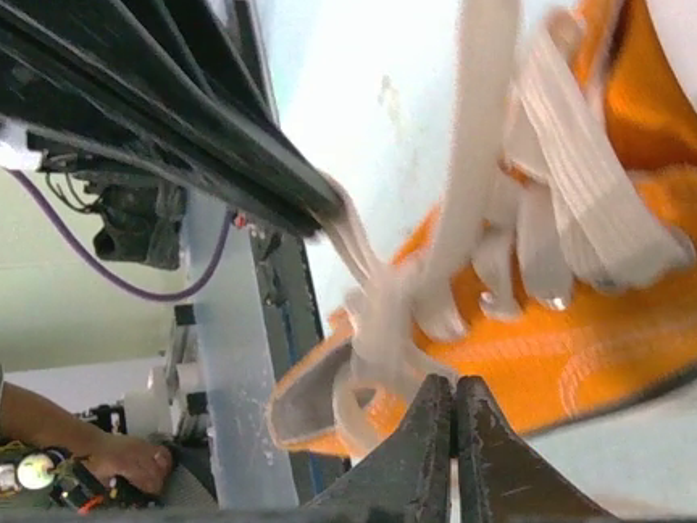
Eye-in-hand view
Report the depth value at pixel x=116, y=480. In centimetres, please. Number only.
95.0
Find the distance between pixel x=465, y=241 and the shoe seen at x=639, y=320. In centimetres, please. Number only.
4.0
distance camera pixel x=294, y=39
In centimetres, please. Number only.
45.8
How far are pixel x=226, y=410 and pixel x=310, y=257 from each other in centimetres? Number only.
39.0
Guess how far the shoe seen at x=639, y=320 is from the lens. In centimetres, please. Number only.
12.9
